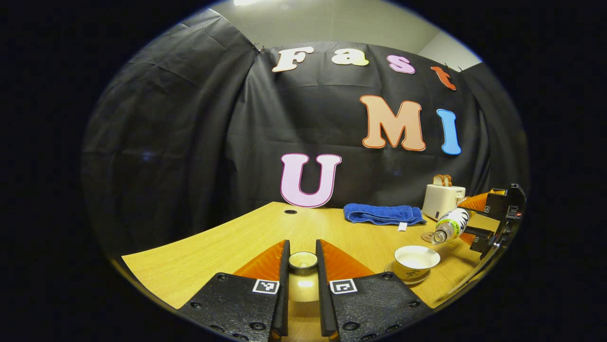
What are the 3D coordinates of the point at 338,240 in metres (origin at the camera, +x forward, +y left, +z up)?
(0.345, -0.091, -0.194)

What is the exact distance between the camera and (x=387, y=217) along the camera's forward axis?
1.519 feet

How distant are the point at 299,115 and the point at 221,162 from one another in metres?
0.488

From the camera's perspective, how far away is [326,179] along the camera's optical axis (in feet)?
2.328

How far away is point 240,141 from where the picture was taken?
70.1 cm

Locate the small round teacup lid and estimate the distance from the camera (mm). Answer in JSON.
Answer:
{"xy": [303, 260], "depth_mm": 110}

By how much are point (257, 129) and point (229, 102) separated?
0.773 feet

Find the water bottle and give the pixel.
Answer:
(453,224)

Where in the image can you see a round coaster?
[428,236]

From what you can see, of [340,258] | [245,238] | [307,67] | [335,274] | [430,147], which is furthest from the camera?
[307,67]

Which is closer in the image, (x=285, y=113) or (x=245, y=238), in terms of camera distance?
(x=245, y=238)

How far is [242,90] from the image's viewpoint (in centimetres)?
72.0

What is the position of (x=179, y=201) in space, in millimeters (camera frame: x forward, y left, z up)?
(430, 469, -122)

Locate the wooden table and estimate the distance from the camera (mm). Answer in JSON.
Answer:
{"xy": [227, 247], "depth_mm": 245}

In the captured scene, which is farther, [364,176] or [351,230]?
[364,176]

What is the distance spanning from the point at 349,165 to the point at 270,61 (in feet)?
3.240

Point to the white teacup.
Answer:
[416, 262]

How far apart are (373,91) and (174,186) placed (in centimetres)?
104.6

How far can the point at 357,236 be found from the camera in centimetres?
36.7

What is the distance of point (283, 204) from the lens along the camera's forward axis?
0.721 metres

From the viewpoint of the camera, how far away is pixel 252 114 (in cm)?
75.5

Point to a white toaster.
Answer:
(443, 199)

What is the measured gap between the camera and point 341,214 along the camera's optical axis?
1.946 ft
